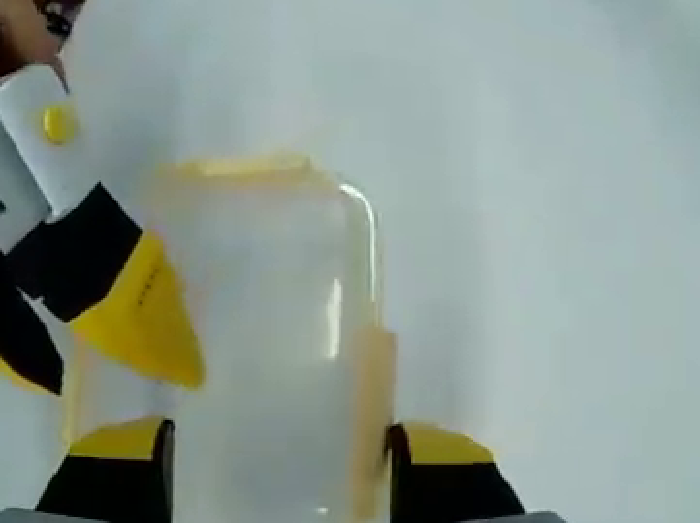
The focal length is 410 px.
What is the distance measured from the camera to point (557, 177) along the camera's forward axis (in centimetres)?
21.5

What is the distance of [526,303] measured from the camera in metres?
0.20

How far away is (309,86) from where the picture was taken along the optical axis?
23.8 centimetres

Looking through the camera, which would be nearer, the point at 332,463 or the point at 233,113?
the point at 332,463

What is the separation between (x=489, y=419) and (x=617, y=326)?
8.9 cm

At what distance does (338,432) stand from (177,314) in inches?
4.43

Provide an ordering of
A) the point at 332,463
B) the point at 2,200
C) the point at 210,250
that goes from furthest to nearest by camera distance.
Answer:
1. the point at 210,250
2. the point at 332,463
3. the point at 2,200

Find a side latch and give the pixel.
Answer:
(371,374)

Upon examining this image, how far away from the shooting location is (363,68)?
240 mm

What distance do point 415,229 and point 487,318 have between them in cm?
5.8

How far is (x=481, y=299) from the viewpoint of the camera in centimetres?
19.9

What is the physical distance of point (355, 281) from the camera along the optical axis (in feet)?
0.67

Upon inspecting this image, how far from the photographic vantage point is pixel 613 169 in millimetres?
215

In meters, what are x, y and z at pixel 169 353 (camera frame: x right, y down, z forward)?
(-0.048, 0.025, 0.101)

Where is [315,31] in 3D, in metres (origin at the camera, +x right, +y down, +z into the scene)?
(-0.018, -0.157, 0.252)

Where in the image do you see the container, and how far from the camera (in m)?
[266, 336], 0.198 m

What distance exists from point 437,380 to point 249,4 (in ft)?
0.95

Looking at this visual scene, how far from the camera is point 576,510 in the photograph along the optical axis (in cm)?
16.5

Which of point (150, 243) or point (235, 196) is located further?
point (235, 196)
